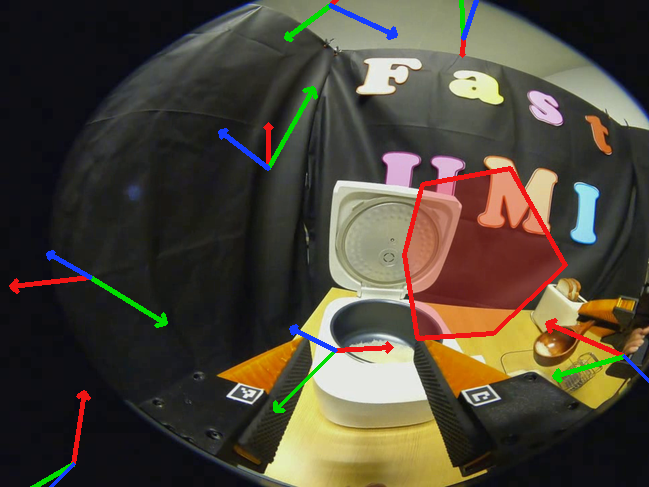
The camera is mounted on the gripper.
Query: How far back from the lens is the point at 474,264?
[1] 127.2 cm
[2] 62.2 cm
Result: 2
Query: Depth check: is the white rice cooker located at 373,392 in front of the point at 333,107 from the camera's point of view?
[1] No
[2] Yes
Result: 2
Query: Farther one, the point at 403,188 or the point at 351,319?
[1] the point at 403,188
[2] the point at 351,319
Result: 2
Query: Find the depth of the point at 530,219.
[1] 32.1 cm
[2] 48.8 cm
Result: 2
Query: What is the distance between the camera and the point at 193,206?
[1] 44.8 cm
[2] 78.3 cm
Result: 1
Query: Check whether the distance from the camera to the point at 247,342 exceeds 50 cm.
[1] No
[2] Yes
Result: 2
